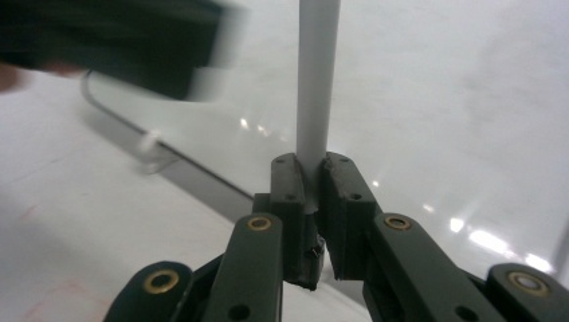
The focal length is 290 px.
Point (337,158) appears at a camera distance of 9.9 cm.
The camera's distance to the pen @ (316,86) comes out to 8.6 cm.
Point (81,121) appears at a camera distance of 30.1 cm.
